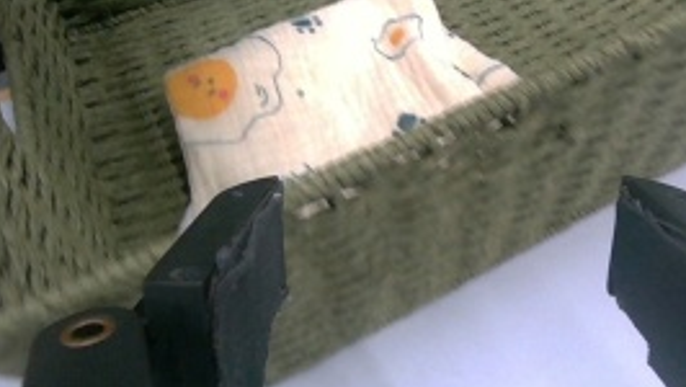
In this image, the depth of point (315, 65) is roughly 28.5 centimeters.
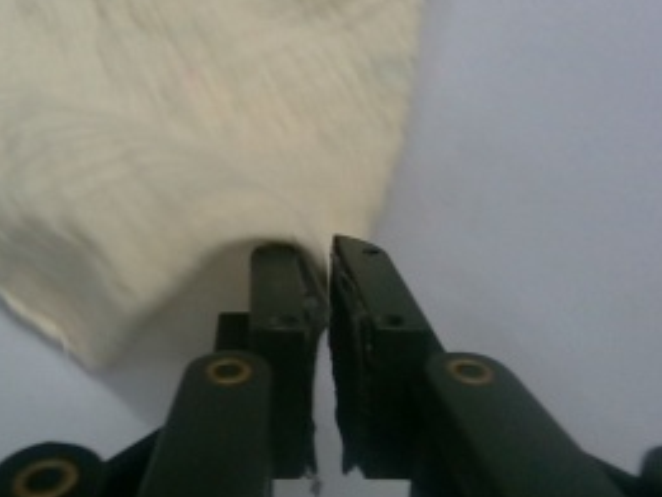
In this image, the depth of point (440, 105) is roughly 18.5 centimeters.
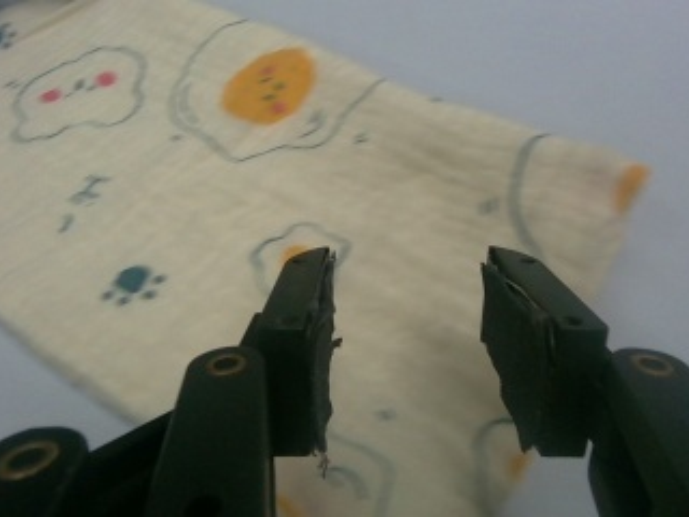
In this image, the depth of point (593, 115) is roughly 17.3 centimeters.
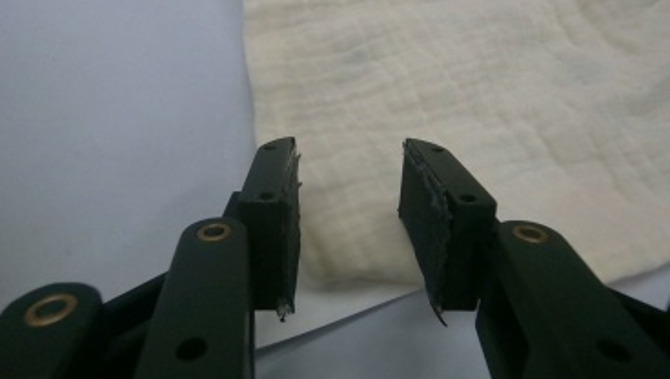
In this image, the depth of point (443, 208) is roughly 8.5 centimeters.
